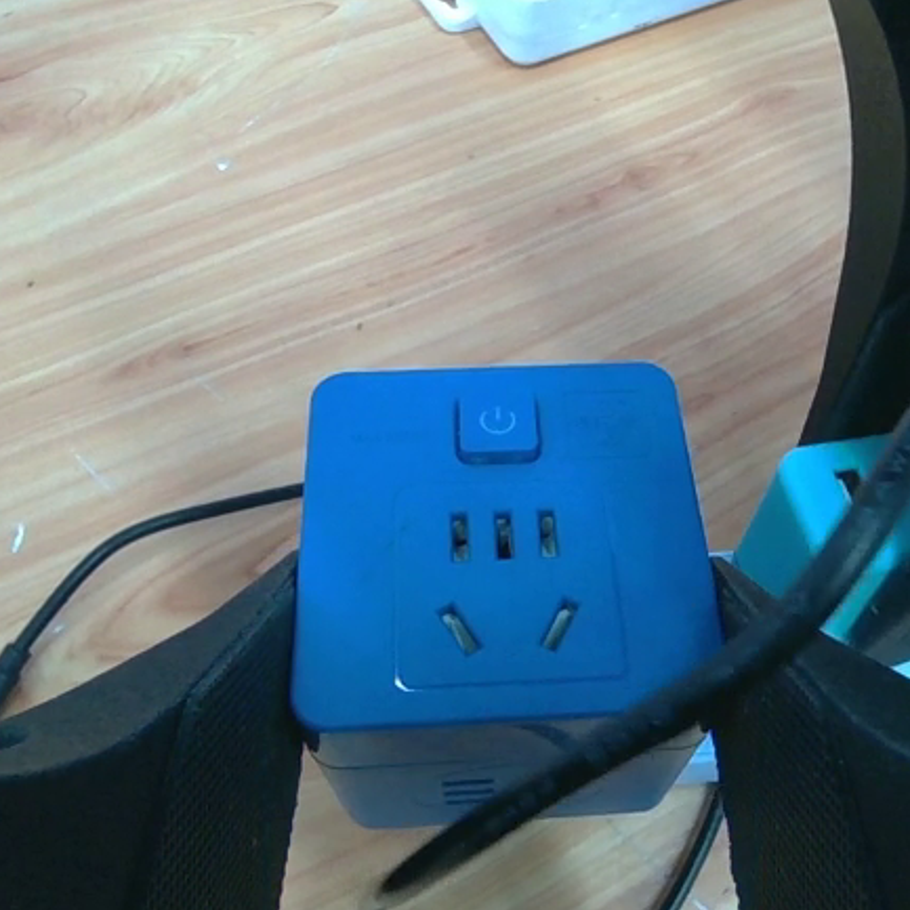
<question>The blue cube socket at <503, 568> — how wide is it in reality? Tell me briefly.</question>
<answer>I'd put it at 57 mm.</answer>
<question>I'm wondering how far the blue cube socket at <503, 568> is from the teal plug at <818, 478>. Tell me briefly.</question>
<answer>Straight line: 60 mm.</answer>
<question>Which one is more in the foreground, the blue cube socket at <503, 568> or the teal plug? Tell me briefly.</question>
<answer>the blue cube socket</answer>
